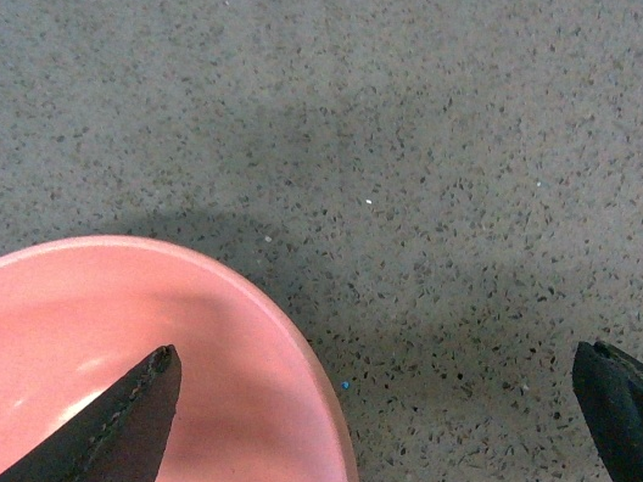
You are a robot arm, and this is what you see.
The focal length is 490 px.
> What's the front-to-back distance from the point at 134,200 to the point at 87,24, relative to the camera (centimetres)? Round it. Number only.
4
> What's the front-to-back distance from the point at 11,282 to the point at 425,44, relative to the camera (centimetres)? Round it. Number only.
9
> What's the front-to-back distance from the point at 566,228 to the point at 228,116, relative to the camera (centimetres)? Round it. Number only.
4
